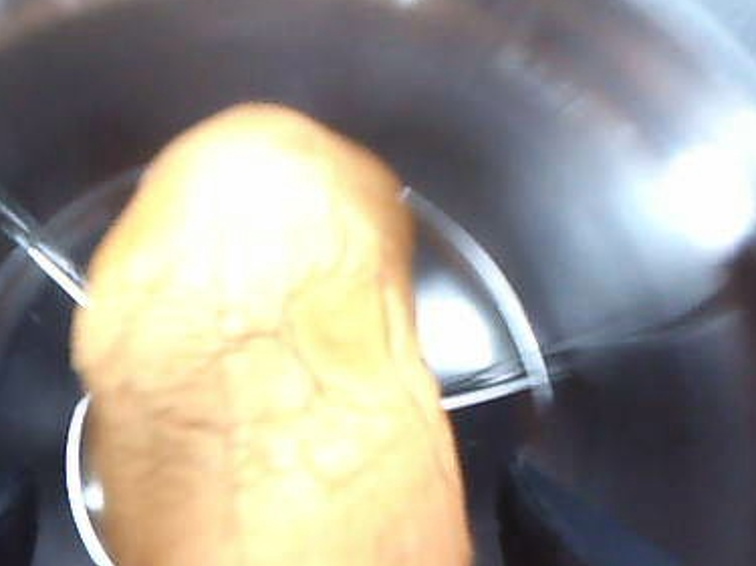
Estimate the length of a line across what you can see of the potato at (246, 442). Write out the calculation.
True size ~ 4.5 cm
Endpoints: (93, 473), (439, 405)
Size in pixels = sqrt((439 - 93)**2 + (473 - 405)**2) = 353 px
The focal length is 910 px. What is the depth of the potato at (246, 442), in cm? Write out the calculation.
Depth = focal length * true size / size in pixels = 910 * 4.5 / 353 = 11.6 cm
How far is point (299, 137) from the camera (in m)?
0.12
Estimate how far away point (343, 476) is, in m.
0.11
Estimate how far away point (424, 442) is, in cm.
11.2
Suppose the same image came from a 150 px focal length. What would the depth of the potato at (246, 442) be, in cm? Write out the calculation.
Depth = focal length * true size / size in pixels = 150 * 4.5 / 353 = 1.9 cm
